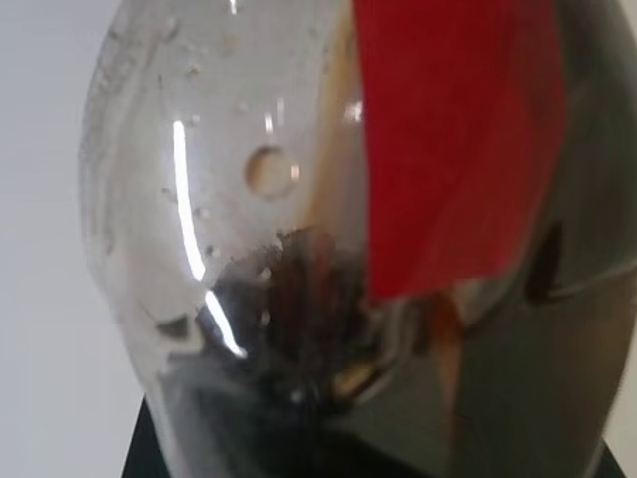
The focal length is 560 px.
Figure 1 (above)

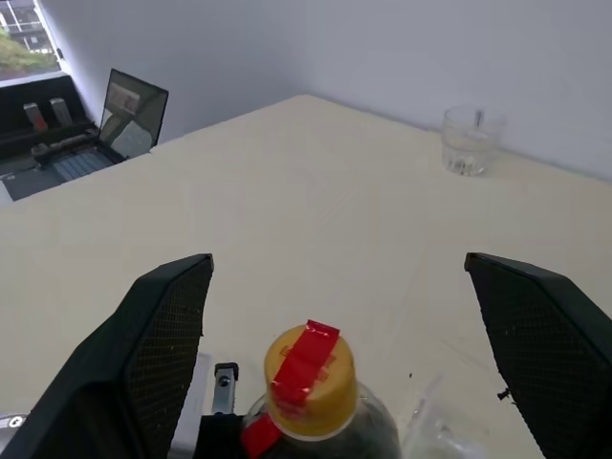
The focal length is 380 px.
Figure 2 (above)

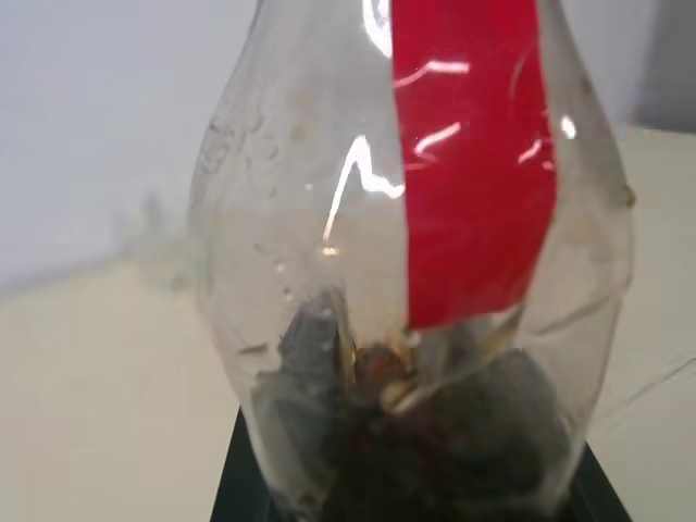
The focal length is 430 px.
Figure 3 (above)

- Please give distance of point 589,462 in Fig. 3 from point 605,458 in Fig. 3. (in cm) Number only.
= 17.5
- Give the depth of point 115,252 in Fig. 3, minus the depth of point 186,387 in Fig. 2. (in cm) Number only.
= 35.1
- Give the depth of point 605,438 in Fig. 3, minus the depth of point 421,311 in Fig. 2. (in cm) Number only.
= -13.8
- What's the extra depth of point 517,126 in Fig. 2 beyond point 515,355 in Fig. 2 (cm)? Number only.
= 47.7
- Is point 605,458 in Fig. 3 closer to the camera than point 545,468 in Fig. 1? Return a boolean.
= False
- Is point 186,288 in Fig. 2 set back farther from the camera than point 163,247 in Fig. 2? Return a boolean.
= False
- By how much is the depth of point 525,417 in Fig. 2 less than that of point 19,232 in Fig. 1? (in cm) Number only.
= 22.5
